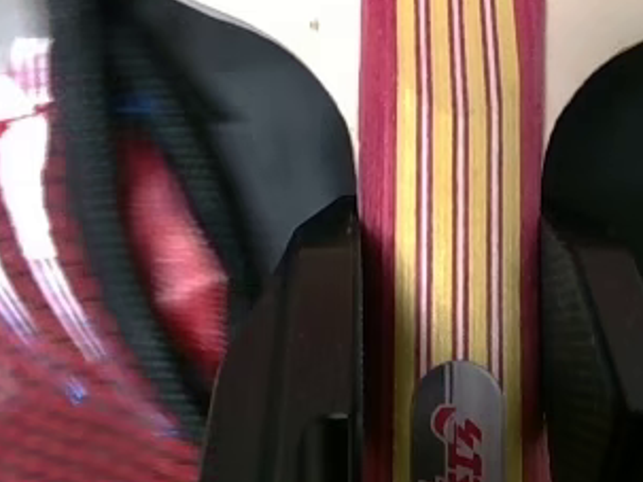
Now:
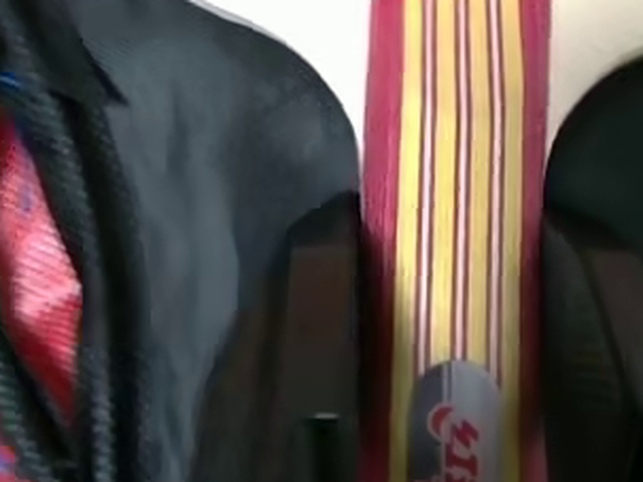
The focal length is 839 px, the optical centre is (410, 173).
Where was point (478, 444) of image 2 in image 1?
moved
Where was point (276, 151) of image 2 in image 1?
hidden
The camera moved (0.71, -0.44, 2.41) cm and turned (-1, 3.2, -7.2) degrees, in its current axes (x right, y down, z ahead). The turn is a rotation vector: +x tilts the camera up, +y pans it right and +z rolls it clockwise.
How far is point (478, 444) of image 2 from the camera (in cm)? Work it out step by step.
In image 1: it moved, so can't triangulate
Depth by eye ≈ 11.6 cm
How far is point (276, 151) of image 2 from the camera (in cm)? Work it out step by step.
In image 1: hidden, so can't triangulate
Depth by eye ≈ 13.3 cm
